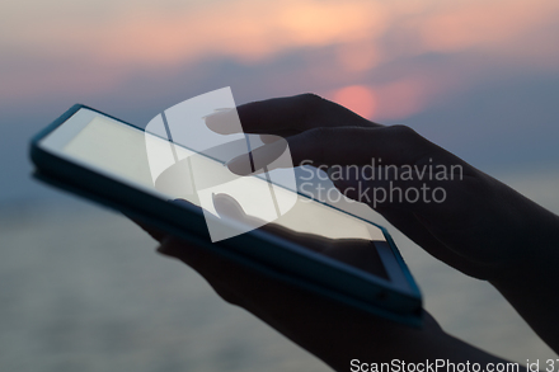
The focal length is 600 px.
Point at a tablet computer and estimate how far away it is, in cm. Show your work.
Location: (267, 246)
Edges: (34, 140), (419, 296)
Size in pixels = √((419 - 34)² + (296 - 140)²) = 415 px
Actual size ≈ 17.6 cm
Depth = focal length · actual size / size in pixels = 600 · 17.6 / 415 = 25.4 cm
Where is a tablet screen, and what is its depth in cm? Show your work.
Location: (135, 170)
Edges: (56, 130), (381, 262)
Size in pixels = √((381 - 56)² + (262 - 130)²) = 351 px
Actual size ≈ 19.1 cm
Depth = focal length · actual size / size in pixels = 600 · 19.1 / 351 = 32.6 cm
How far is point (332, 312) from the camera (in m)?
0.277
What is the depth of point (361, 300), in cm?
25.2
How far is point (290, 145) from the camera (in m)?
0.341
